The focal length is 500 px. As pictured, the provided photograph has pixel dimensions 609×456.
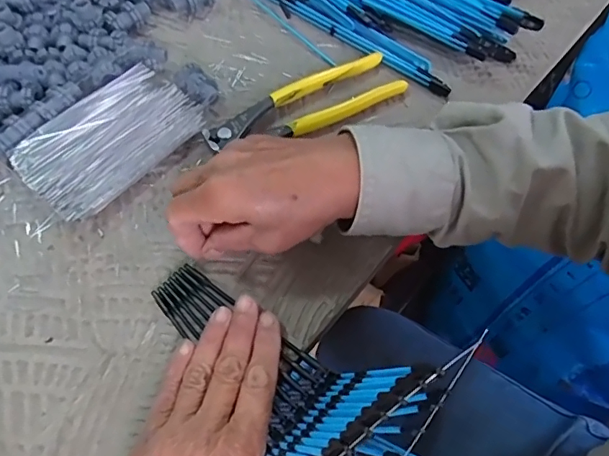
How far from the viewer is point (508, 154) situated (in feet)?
0.905

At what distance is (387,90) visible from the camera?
402mm

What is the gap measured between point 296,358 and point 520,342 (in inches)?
24.55

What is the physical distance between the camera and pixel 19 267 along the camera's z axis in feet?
1.089

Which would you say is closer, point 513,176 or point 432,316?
point 513,176

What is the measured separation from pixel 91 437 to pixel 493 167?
0.893 feet

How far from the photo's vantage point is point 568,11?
17.71 inches

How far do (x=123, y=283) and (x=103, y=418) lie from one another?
8.4 cm

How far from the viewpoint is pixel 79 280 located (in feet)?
1.076

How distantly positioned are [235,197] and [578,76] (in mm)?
484

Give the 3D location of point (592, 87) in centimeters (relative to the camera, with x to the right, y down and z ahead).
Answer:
(32.1, -15.7, 55.7)

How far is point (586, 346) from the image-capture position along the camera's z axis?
731 millimetres

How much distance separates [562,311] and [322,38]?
551 millimetres

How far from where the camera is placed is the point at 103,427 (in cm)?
28.4

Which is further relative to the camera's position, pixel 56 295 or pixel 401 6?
pixel 401 6

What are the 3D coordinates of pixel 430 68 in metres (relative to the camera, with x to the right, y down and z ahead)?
(0.103, -0.131, 0.411)

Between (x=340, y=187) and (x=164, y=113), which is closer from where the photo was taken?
(x=340, y=187)

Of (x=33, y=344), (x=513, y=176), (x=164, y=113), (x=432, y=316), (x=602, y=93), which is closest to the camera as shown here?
(x=513, y=176)

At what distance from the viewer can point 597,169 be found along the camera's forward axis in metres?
0.285

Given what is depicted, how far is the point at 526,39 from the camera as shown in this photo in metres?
0.429

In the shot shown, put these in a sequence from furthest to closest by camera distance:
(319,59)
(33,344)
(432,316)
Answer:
(432,316), (319,59), (33,344)

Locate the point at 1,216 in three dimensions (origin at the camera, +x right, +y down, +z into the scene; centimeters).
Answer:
(-21.2, -0.8, 34.9)

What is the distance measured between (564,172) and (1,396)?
34.5 cm
